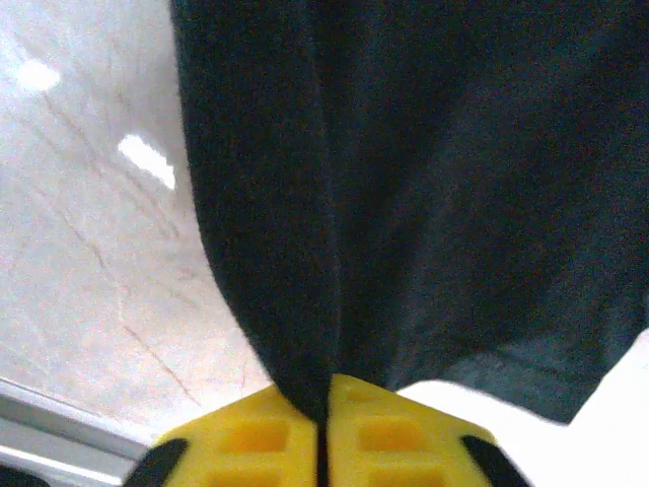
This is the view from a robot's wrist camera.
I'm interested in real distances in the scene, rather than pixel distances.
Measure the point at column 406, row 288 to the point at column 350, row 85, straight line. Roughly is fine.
Around 2 inches.
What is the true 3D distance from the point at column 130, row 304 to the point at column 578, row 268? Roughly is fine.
My estimate is 5 inches.
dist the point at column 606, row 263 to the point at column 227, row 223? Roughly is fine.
Straight line: 5 inches.
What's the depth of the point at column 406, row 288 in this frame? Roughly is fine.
It's about 5 inches away.
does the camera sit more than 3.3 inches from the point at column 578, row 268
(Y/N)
Y.
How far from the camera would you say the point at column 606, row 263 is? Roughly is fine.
The point at column 606, row 263 sits about 5 inches away.
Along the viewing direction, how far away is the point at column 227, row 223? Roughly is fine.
Close to 4 inches.
